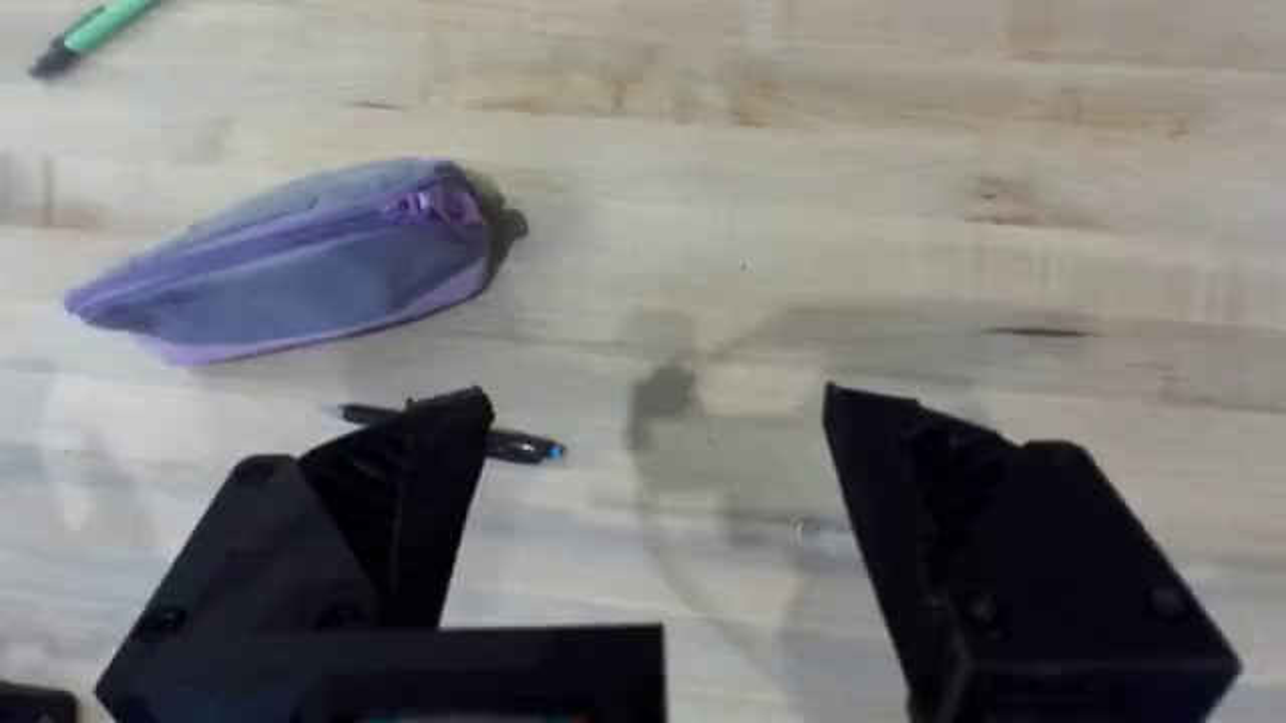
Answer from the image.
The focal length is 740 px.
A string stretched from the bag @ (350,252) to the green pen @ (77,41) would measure 27.4 cm.
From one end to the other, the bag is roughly 20.7 cm.
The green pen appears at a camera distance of 45.6 cm.
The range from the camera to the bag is 35.6 cm.
